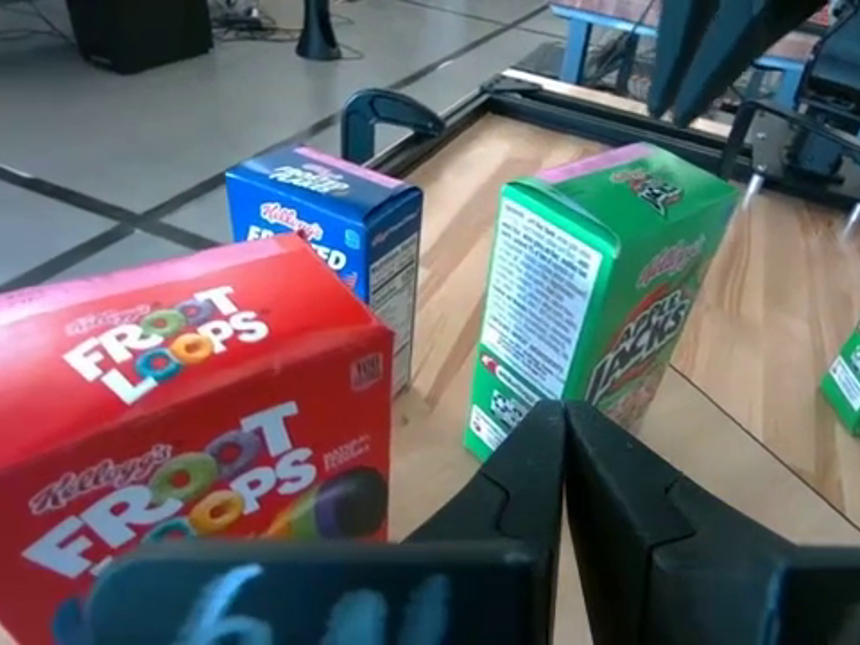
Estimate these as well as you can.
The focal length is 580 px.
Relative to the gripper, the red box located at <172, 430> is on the left.
